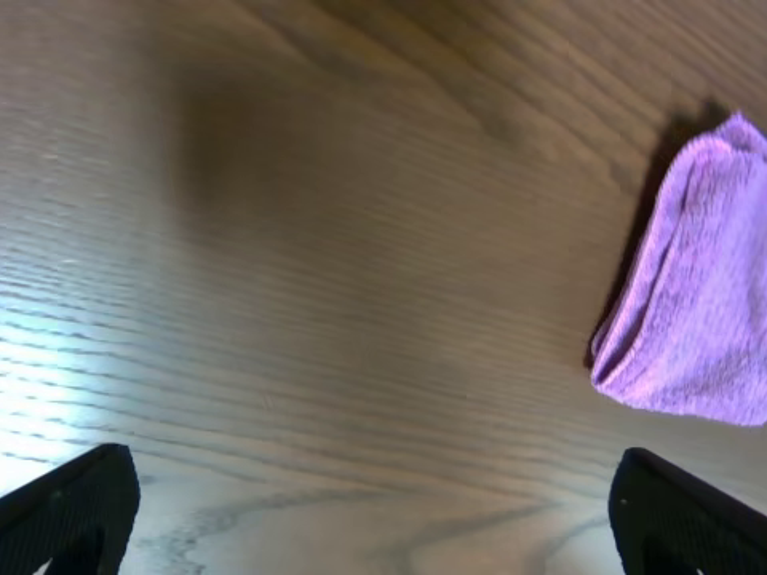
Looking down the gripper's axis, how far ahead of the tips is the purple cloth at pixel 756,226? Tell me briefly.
Approx. 0.204 metres.

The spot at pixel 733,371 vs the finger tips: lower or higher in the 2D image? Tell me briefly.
In the 2D image, the spot at pixel 733,371 appears higher than the finger tips.

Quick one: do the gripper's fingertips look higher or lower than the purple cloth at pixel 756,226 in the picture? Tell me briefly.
The gripper's fingertips are lower in the picture.

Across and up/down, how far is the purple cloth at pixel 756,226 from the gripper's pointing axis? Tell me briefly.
Move 0.218 metres right and 0.023 metres down.

